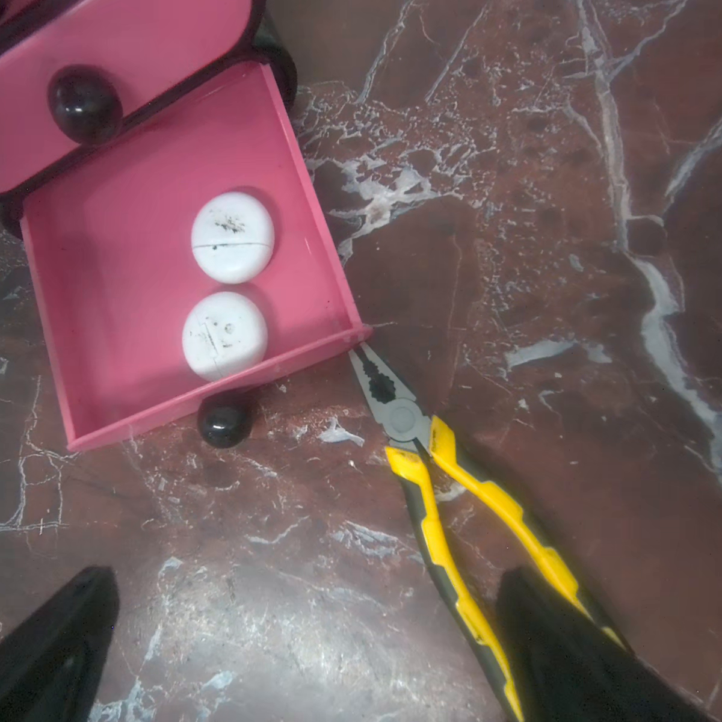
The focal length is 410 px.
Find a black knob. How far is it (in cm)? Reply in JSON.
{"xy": [82, 96], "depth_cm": 17.7}
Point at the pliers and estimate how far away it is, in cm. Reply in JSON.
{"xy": [419, 434], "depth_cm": 20.7}
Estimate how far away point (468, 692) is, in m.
0.20
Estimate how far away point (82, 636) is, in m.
0.08
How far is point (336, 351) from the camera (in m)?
0.23
